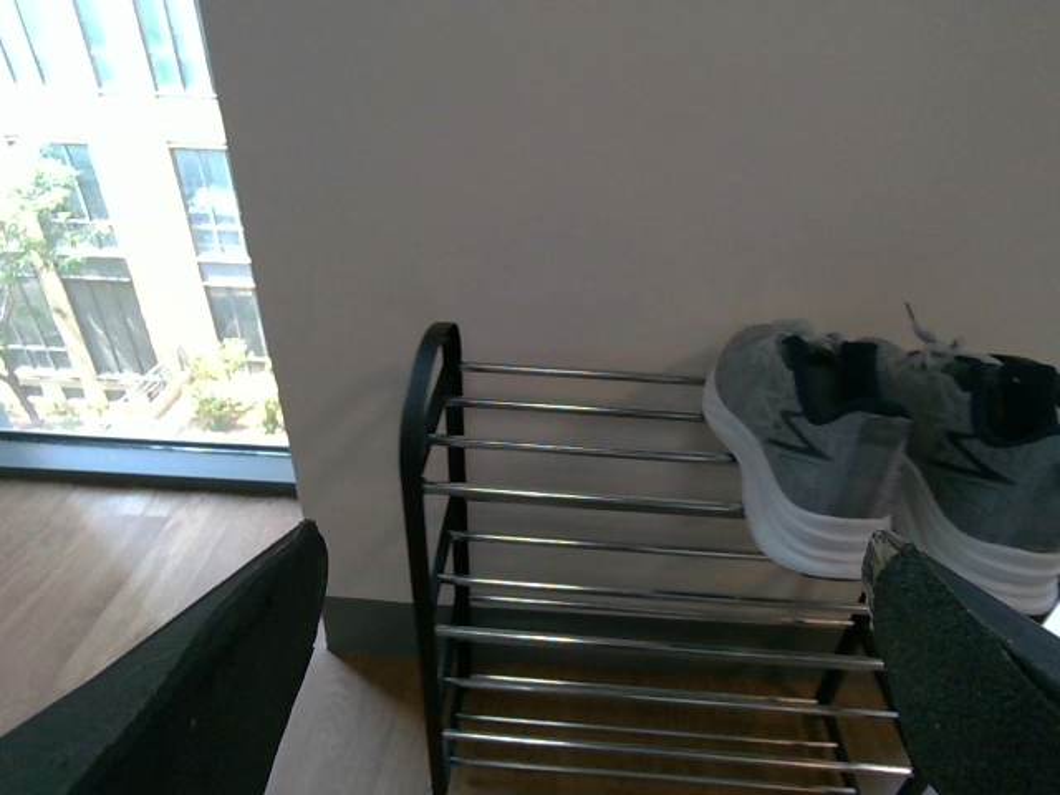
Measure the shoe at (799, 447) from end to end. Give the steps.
Actual span ≈ 13.8 cm
Edge pixels: (777, 561), (820, 339)
Span in the image = √((820 − 777)² + (561 − 339)²) = 226 px
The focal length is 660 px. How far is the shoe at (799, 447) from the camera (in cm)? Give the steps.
Distance = focal length × actual span ÷ span in the image = 660 × 13.8 ÷ 226 = 40.3 cm
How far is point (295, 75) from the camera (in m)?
0.478
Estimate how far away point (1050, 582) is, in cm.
34.5
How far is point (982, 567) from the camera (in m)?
0.348
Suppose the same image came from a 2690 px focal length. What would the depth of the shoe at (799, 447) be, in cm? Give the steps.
Distance = focal length × actual span ÷ span in the image = 2690 × 13.8 ÷ 226 = 164.3 cm
